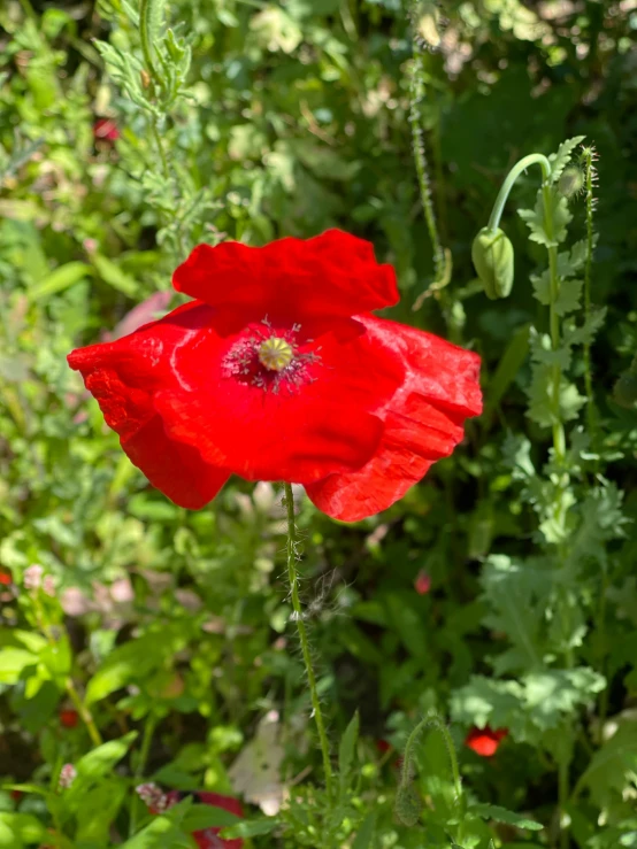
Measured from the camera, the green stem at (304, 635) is 300 millimeters away.
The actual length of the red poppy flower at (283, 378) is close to 84 millimeters.
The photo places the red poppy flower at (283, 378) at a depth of 299 millimeters.
